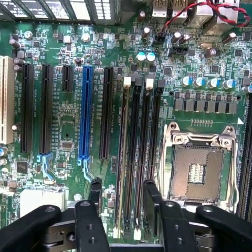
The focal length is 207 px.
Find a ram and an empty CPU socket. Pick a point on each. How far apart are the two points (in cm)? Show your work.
Ram: at (123, 158), depth ≈ 21.1 cm
Empty CPU socket: at (199, 167), depth ≈ 20.9 cm
Offset in the image plane ≈ 7.8 cm
Depth offset = 21.1 − 20.9 = 0.2 cm
Straight-line distance = √(offset in the image plane² + depth offset²) = √(7.8² + 0.2²) = 7.8 cm
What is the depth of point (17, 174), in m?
0.221
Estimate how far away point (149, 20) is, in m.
0.196
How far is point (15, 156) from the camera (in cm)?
22.0
